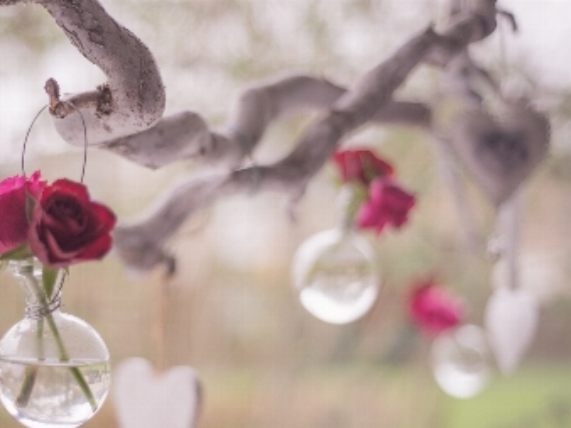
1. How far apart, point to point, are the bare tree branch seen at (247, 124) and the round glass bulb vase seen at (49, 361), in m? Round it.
0.31 meters
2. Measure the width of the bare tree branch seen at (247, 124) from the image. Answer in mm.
43 millimeters
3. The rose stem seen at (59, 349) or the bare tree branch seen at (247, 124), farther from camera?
The bare tree branch
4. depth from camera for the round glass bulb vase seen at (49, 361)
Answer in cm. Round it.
77 centimeters
